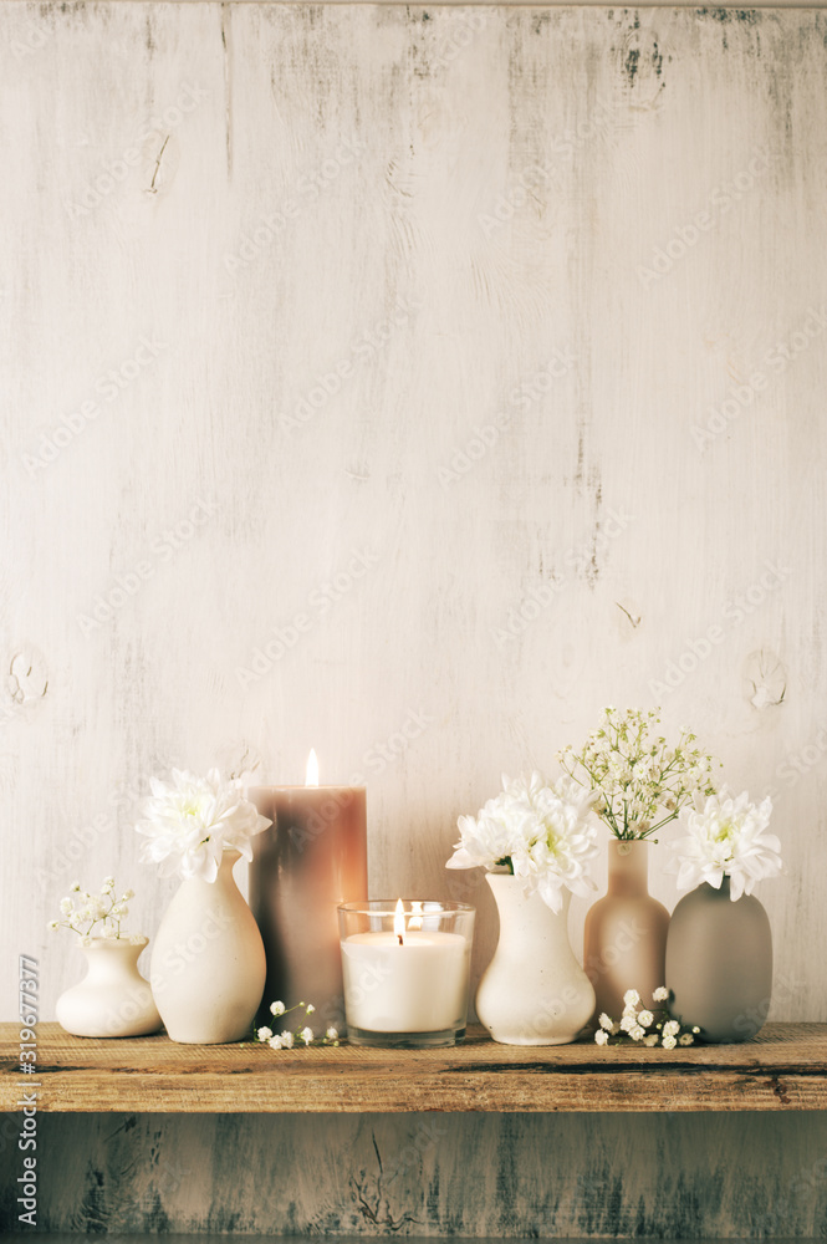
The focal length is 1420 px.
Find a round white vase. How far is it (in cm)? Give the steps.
Pixel: (208, 960)
Edge pixels: (205, 1043), (225, 851)
Apparent size = √((225 − 205)² + (1043 − 851)²) = 193 px
True size ≈ 11.8 cm
Depth = focal length × true size / apparent size = 1420 × 11.8 / 193 = 86.8 cm
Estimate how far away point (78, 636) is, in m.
0.999
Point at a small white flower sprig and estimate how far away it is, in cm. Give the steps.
Pixel: (638, 771)
Edge pixels: (563, 748), (711, 794)
Apparent size = √((711 − 563)² + (794 − 748)²) = 155 px
True size ≈ 10.2 cm
Depth = focal length × true size / apparent size = 1420 × 10.2 / 155 = 93.4 cm
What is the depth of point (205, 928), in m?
0.870
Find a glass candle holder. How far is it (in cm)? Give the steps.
Pixel: (406, 972)
Edge pixels: (406, 901), (407, 1048)
Apparent size = √((407 − 406)² + (1048 − 901)²) = 147 px
True size ≈ 9.0 cm
Depth = focal length × true size / apparent size = 1420 × 9.0 / 147 = 86.9 cm
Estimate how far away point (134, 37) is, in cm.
102.3
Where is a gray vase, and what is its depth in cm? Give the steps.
Pixel: (720, 963)
Edge pixels: (711, 886), (725, 1040)
Apparent size = √((725 − 711)² + (1040 − 886)²) = 155 px
True size ≈ 9.5 cm
Depth = focal length × true size / apparent size = 1420 × 9.5 / 155 = 87.0 cm
